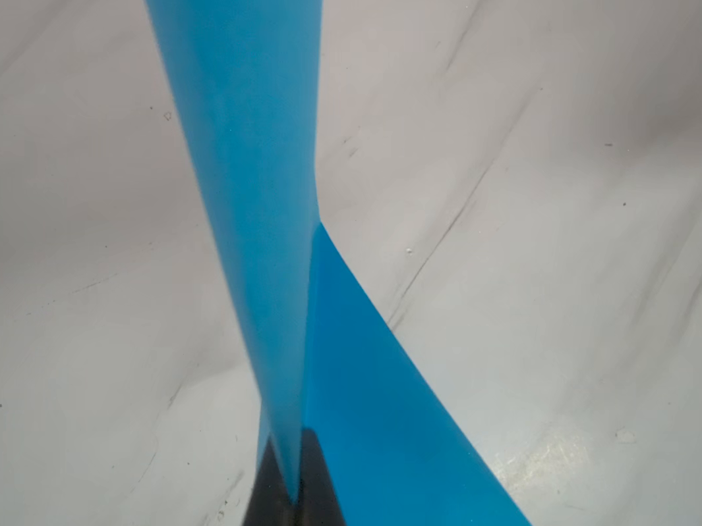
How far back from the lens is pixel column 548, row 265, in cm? 26.2 cm
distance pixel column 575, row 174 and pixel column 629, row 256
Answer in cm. 5.0 cm
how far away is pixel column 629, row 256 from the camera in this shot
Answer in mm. 267 mm
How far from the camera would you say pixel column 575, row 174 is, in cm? 26.3 cm
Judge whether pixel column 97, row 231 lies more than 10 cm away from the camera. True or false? True
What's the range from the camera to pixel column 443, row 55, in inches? 10.1 in
